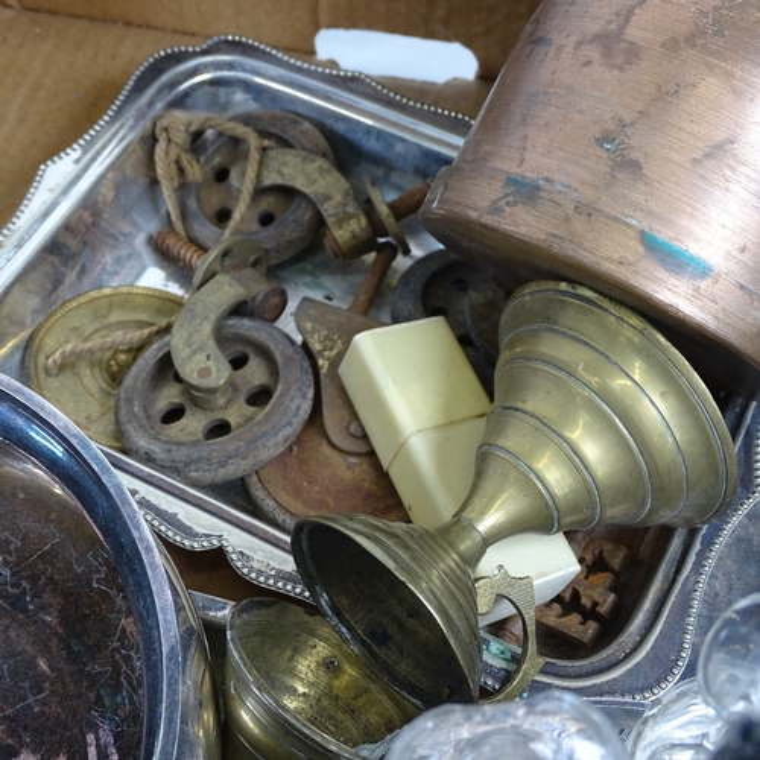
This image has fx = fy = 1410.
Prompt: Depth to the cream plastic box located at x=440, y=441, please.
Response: It's 47.0 cm away.

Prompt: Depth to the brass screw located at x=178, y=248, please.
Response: It's 54.5 cm away.

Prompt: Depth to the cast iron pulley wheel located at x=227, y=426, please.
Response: It's 50.7 cm away.

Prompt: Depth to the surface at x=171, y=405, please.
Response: It's 50.9 cm away.

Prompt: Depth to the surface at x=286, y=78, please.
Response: It's 58.3 cm away.

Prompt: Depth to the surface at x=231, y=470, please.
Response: It's 48.3 cm away.

